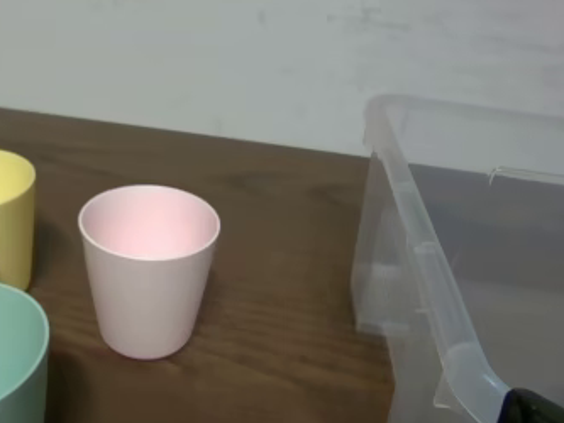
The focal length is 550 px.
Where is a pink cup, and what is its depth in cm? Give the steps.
Location: (148, 225)
Edge pixels: (116, 349), (158, 187)
Size in the image = √((158 - 116)² + (349 - 187)²) = 167 px
Real size ≈ 10.0 cm
Depth = focal length · real size / size in the image = 550 · 10.0 / 167 = 32.9 cm
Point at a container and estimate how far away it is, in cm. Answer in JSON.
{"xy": [554, 278], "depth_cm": 41.9}
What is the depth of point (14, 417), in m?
0.216
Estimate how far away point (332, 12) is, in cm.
53.8
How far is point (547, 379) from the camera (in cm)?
34.3
